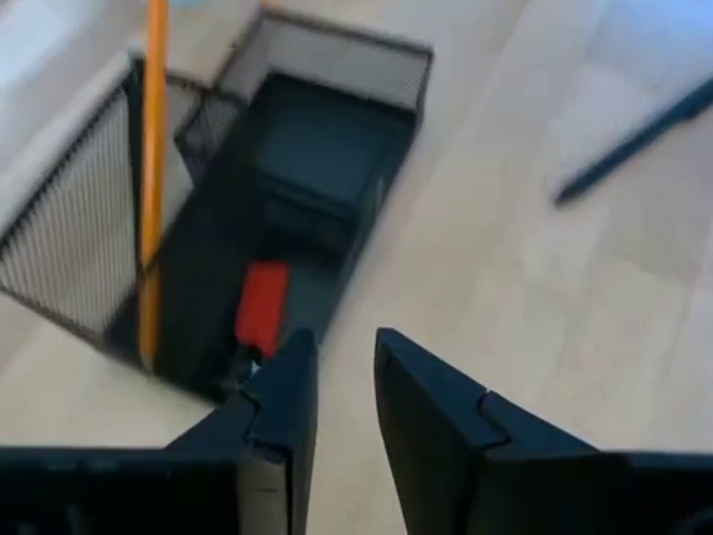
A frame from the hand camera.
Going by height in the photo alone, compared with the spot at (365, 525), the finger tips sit higher.
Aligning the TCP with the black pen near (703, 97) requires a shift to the right.
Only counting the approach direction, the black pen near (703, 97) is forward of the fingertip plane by 20.4 cm.
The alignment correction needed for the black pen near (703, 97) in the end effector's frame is 23.4 cm to the right and 5.6 cm up.
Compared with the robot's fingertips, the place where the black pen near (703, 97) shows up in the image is higher.
